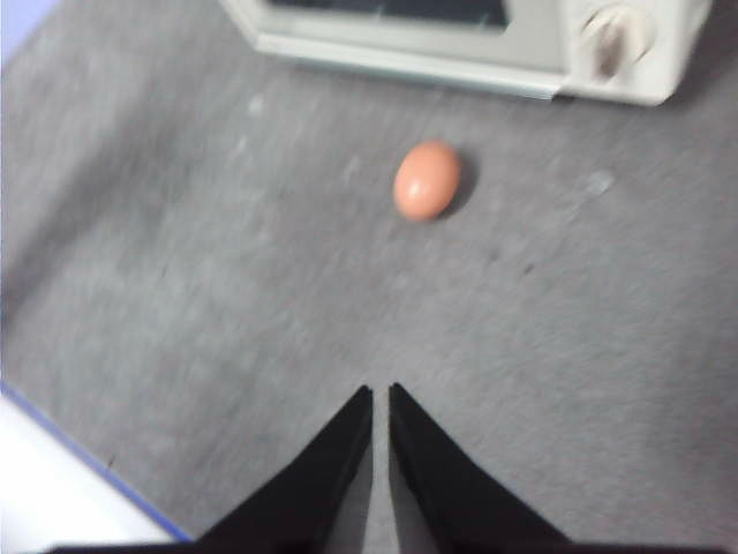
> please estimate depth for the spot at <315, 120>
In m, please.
approx. 0.465m
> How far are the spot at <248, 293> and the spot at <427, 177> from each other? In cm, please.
approx. 16.7cm
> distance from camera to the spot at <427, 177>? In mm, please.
approx. 357mm
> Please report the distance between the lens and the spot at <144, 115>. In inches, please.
approx. 21.7in
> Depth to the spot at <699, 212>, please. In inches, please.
approx. 12.6in
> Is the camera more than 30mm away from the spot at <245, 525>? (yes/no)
yes
